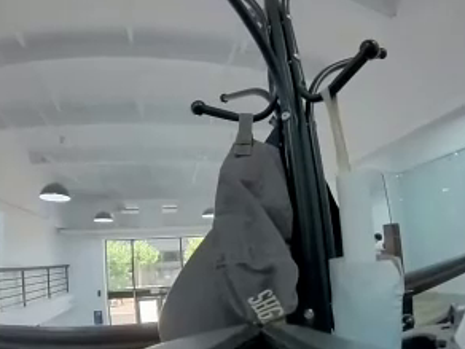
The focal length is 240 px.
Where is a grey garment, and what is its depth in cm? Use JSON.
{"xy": [239, 278], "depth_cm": 21.4}
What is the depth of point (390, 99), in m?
2.428
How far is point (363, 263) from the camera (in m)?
0.205
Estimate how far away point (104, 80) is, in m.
2.939
